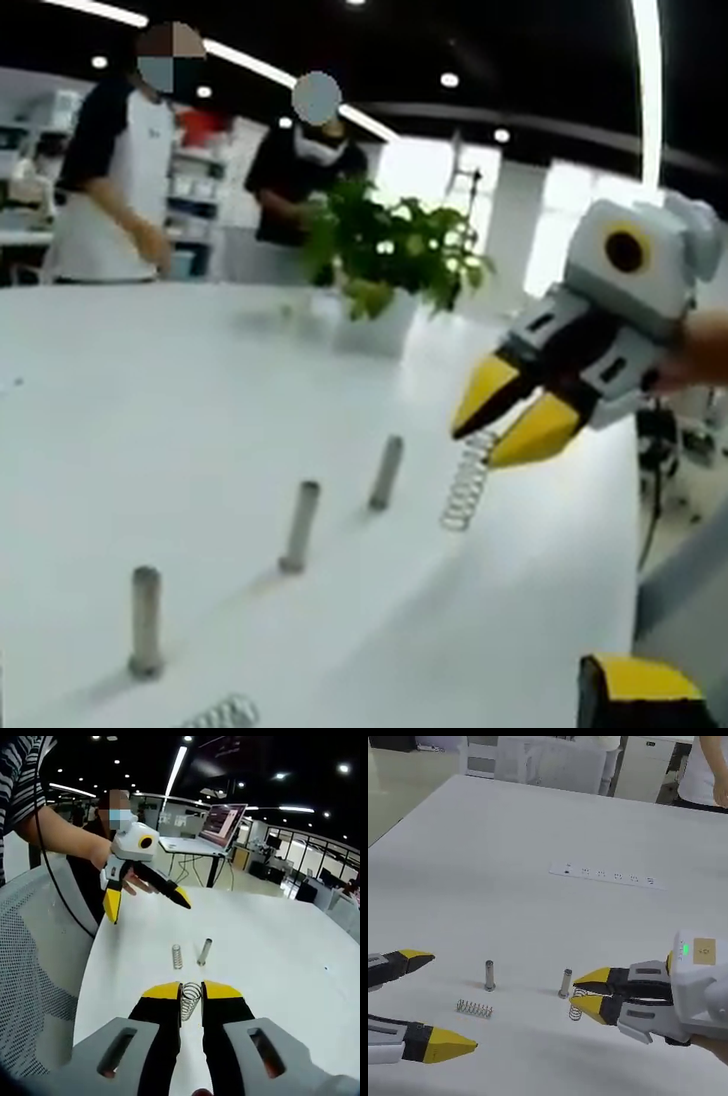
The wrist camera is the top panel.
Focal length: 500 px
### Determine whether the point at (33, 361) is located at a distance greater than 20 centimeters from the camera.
Yes

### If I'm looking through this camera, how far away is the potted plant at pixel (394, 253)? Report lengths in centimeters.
89.7

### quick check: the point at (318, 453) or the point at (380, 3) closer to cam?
point at (318, 453)

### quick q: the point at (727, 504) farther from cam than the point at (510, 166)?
No

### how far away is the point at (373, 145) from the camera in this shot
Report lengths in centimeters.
561.3

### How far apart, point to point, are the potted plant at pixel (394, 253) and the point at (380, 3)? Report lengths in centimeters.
361.6

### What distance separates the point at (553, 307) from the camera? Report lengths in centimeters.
27.7

